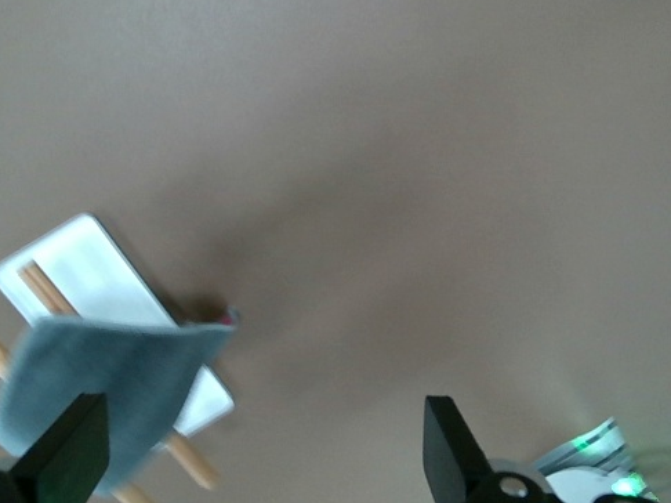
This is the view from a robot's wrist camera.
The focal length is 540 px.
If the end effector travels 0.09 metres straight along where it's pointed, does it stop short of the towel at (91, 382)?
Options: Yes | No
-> Yes
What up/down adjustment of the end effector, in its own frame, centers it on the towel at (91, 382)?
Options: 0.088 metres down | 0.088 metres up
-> 0.088 metres down
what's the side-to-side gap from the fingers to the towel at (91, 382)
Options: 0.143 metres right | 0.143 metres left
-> 0.143 metres left
